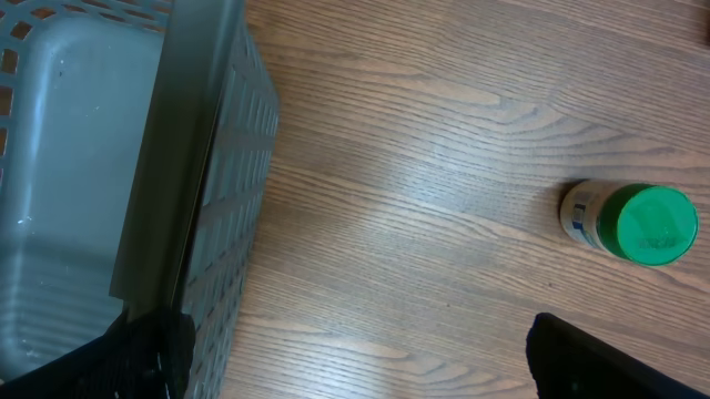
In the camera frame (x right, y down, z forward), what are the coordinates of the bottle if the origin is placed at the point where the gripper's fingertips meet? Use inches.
(8.7, -0.7, 7.5)
